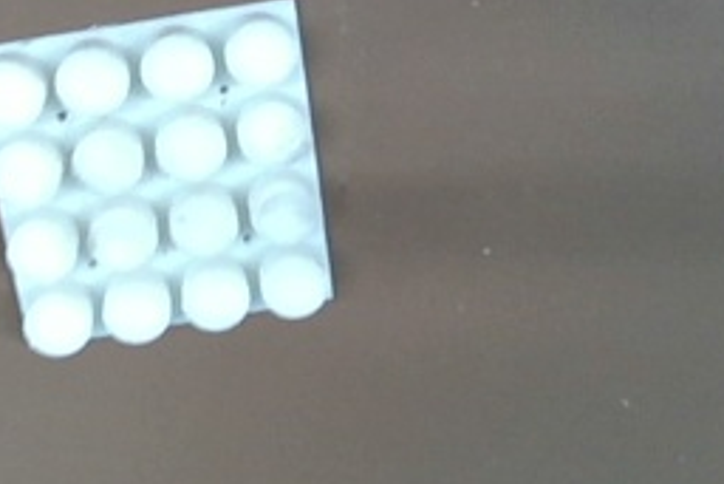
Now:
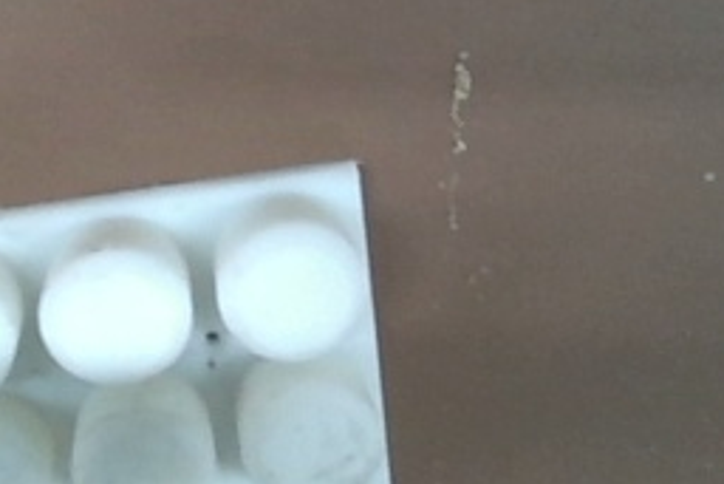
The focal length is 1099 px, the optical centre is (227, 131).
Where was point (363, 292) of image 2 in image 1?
[297, 59]
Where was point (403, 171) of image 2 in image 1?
[317, 2]
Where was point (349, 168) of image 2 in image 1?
[290, 0]
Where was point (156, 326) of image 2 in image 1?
[197, 73]
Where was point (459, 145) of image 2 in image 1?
out of view
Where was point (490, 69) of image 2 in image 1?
out of view
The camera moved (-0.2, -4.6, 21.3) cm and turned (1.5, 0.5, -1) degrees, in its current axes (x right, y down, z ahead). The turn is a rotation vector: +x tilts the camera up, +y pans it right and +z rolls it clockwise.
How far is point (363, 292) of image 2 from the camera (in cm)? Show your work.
In image 1: (297, 59)
Lens distortion: small
With the camera's turn undone = (297, 59) rotated by (-1.5, -0.5, 1) degrees = (288, 89)
Parallax in y = 89 − 292 = -203 px
Pixels from centre = 89 − 131 = -42 px
Depth = (focal length × move down − pixels from centre × move ahead) ÷ parallax = (1099 × (-4.6) − (-42) × 21.3) ÷ (-203) = (-5055.4 − (-894.6)) ÷ (-203) = -4160.8 ÷ (-203) = 20.5 cm
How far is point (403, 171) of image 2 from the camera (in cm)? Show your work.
In image 1: (317, 2)
Lens distortion: small
With the camera's turn undone = (317, 2) rotated by (-1.5, -0.5, 1) degrees = (309, 33)
Parallax in y = 33 − 171 = -138 px
Pixels from centre = 33 − 131 = -98 px
Depth = (focal length × move down − pixels from centre × move ahead) ÷ parallax = (1099 × (-4.6) − (-98) × 21.3) ÷ (-138) = (-5055.4 − (-2087.4)) ÷ (-138) = -2968 ÷ (-138) = 21.5 cm
